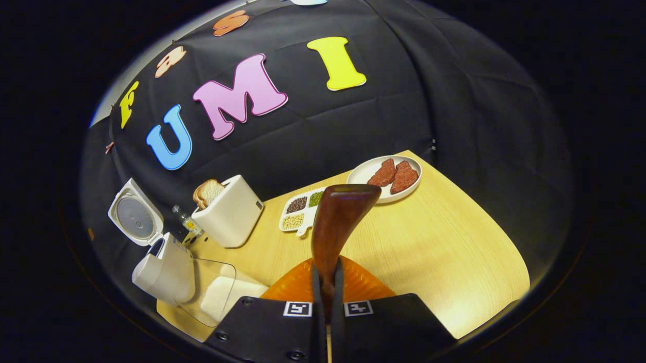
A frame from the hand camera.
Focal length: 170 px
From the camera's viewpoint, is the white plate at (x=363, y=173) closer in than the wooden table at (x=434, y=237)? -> no
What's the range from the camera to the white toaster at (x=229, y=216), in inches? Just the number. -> 15.7
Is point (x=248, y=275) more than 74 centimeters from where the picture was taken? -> no
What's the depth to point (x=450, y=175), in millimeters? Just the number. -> 635
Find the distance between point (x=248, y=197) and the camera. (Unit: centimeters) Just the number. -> 49.5
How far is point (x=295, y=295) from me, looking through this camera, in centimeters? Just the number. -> 7.6
